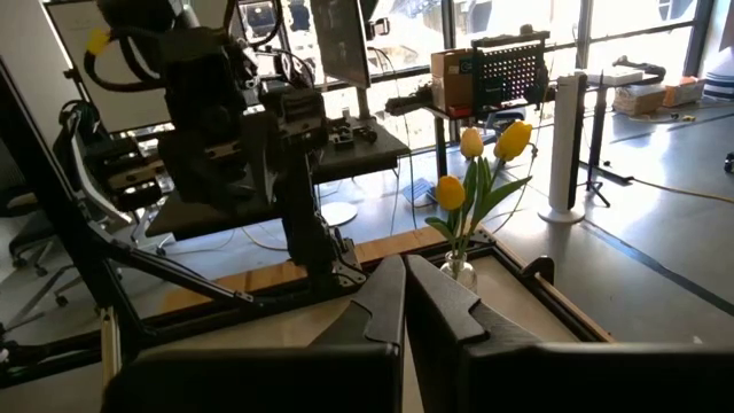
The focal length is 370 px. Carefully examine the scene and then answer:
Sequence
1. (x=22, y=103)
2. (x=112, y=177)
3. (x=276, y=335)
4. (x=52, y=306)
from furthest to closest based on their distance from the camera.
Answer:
(x=52, y=306) > (x=276, y=335) > (x=22, y=103) > (x=112, y=177)

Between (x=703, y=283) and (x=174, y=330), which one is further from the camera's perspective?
(x=703, y=283)

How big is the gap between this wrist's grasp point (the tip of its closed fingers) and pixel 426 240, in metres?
0.78

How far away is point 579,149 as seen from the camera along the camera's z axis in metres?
2.35

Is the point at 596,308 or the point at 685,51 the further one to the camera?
the point at 685,51

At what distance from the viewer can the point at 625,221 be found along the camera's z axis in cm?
238.6

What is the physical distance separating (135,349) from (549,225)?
241.2 cm

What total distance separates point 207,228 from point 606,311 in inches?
69.18

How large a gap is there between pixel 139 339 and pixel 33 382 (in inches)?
7.49

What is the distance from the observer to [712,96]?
4.36m

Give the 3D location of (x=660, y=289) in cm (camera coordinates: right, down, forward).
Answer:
(141.0, 41.1, 180.9)

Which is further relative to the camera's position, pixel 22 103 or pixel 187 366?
pixel 22 103

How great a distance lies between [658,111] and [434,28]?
2885mm

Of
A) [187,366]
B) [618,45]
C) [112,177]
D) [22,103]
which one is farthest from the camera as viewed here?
[618,45]

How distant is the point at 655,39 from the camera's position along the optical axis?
13.903ft

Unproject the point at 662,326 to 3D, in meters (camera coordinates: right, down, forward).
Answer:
(1.260, 0.525, 1.604)

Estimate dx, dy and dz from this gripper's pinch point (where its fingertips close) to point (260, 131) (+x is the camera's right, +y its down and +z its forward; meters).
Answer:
(-0.100, -0.078, 0.184)

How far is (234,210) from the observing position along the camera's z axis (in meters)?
0.27

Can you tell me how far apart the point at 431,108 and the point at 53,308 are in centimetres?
282.0

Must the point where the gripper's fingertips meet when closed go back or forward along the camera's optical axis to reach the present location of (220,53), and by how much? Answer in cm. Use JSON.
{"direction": "forward", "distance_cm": 16.9}

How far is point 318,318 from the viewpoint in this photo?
701 mm

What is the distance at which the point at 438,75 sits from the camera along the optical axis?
93.60 inches

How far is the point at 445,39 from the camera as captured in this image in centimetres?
348.6

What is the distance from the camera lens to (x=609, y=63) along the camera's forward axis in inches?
165.33

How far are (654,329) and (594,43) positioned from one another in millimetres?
3615

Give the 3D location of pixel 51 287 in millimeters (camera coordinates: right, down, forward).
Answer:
(-2276, 570, 2578)

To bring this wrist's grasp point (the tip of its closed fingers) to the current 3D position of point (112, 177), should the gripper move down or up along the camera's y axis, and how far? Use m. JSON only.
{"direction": "up", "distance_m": 0.041}
